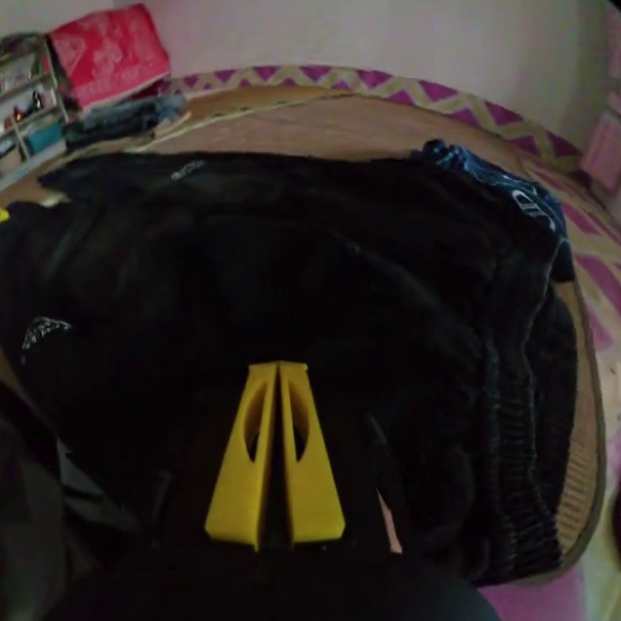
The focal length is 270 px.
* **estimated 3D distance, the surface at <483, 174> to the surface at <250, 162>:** 38.5 cm
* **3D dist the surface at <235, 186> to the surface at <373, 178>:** 19.1 cm
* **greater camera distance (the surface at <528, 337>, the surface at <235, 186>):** The surface at <235, 186>
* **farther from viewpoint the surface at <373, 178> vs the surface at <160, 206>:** The surface at <373, 178>
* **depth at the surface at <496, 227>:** 30.9 cm
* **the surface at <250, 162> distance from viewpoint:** 42.6 cm
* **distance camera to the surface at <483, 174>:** 39.9 cm
